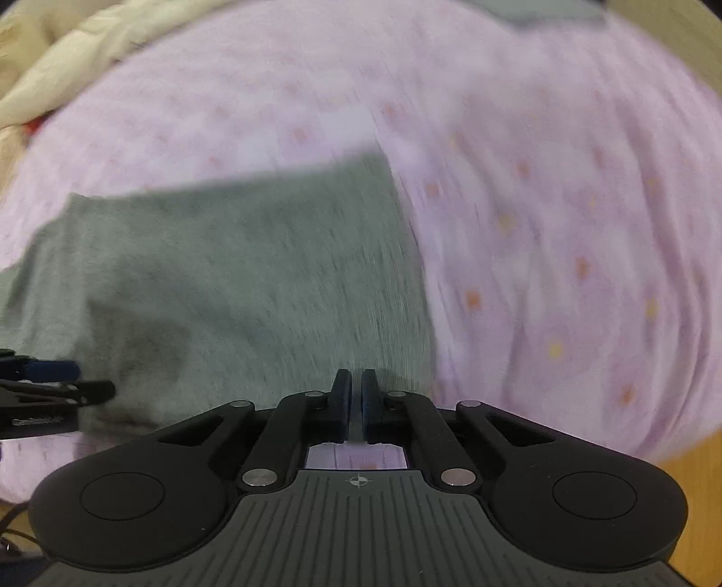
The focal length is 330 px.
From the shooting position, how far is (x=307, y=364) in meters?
0.177

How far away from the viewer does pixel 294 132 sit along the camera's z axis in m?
0.249

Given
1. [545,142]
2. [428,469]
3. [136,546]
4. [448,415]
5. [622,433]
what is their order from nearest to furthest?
1. [136,546]
2. [428,469]
3. [448,415]
4. [622,433]
5. [545,142]

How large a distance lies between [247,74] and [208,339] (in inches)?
12.23

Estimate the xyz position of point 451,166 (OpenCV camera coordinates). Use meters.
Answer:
(0.064, -0.094, 0.207)

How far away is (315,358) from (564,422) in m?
0.136

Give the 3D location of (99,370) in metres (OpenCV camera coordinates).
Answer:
(-0.189, 0.045, 0.201)

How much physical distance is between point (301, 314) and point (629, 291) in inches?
7.73

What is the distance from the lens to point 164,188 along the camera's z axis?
0.824ft

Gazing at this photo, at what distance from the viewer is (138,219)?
243 millimetres

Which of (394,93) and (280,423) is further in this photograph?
(394,93)

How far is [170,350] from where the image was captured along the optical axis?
20.0cm

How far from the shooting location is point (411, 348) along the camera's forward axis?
17.1cm

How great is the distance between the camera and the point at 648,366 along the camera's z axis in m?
0.143

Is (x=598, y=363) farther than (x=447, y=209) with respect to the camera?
No

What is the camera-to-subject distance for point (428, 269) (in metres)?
0.183

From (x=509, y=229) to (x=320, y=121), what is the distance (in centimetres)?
17.2

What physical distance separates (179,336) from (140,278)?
0.207 feet

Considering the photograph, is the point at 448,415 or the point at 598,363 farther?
the point at 598,363

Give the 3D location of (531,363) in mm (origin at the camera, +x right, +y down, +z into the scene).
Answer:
(91, 28, 159)

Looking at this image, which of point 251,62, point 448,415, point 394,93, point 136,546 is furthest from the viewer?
point 251,62

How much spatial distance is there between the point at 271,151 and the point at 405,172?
0.109m

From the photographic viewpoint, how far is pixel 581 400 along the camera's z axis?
0.148 m
